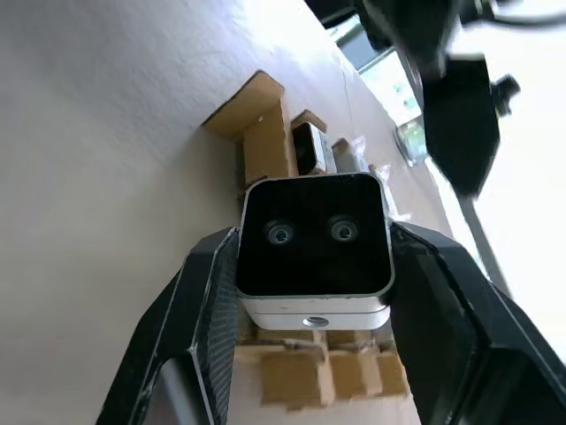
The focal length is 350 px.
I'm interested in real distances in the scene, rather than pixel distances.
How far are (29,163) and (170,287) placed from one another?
96 millimetres

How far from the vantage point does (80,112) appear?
152 mm

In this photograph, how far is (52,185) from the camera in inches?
5.12

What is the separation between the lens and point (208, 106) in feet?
0.750

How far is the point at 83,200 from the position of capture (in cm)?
13.7

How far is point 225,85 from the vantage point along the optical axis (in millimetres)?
255

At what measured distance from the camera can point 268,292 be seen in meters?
0.090

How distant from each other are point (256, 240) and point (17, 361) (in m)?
0.079

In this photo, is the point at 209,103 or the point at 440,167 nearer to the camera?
the point at 440,167

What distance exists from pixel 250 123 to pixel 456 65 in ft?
0.389

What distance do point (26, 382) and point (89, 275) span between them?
0.037m

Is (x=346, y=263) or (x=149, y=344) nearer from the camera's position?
(x=149, y=344)

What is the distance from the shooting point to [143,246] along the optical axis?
0.150 meters

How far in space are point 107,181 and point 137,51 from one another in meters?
0.092

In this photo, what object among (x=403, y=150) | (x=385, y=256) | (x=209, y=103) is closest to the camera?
(x=385, y=256)

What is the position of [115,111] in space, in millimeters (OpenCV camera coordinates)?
(-79, -49, 168)

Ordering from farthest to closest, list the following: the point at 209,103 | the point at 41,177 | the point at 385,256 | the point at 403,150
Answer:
the point at 403,150, the point at 209,103, the point at 41,177, the point at 385,256

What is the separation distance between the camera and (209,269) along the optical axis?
74 mm

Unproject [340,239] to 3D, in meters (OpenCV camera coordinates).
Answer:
(0.017, 0.007, 0.096)

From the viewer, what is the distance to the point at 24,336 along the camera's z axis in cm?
10.5

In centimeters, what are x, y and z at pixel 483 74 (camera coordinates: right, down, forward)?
(8.3, -5.6, 14.1)

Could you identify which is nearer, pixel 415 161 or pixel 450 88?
pixel 450 88

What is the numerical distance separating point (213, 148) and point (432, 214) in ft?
1.662
